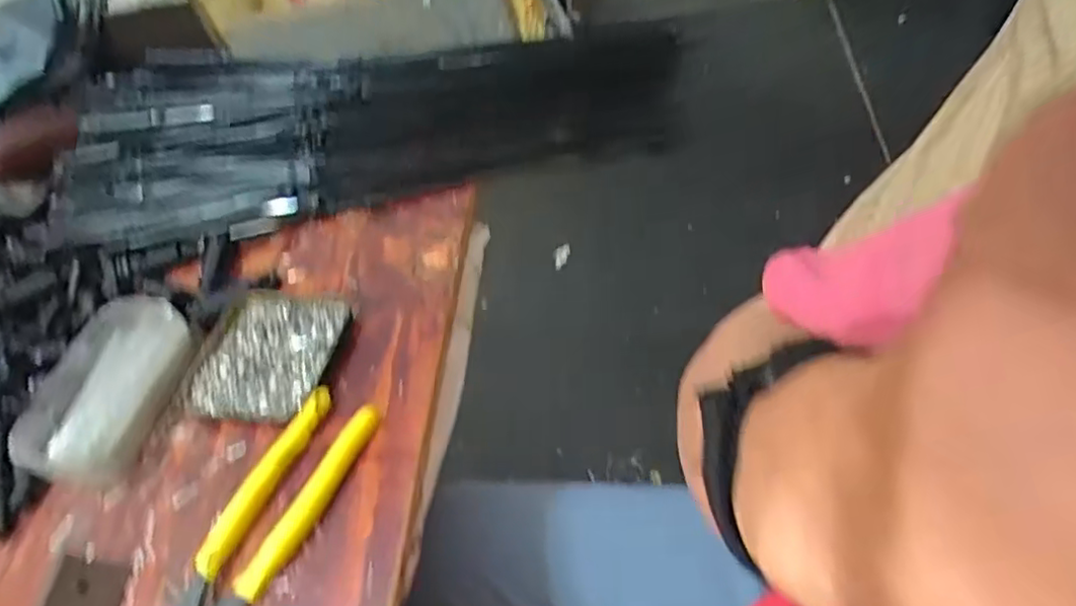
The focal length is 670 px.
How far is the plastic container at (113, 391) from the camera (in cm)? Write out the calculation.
Opposite edges: (163, 297), (51, 481)
True span ≈ 14.4 cm
Span in the image = √((163 - 51)² + (481 - 297)²) = 215 px
Depth = focal length · true span / span in the image = 670 · 14.4 / 215 = 44.9 cm
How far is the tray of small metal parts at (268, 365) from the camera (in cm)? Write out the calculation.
Opposite edges: (187, 408), (350, 306)
True span ≈ 13.1 cm
Span in the image = √((350 - 187)² + (408 - 306)²) = 192 px
Depth = focal length · true span / span in the image = 670 · 13.1 / 192 = 45.7 cm
